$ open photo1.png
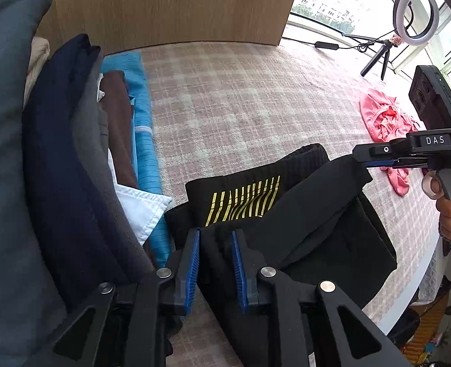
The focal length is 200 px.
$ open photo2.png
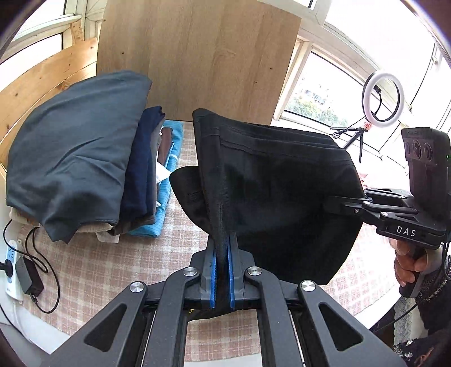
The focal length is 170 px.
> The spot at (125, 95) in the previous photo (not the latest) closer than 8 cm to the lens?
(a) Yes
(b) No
b
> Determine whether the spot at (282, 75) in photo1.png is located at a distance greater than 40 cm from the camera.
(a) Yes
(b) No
b
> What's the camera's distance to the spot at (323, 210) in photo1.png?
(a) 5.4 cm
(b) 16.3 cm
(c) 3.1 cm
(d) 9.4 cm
b
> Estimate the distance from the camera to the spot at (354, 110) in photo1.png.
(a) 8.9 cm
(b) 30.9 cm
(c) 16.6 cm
b
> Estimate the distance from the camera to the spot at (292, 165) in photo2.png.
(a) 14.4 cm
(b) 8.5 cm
a
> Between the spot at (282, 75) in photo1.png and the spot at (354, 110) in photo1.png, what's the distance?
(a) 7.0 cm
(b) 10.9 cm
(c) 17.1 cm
c
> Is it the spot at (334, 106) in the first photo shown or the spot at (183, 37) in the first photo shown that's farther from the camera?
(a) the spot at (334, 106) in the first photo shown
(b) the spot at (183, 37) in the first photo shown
a
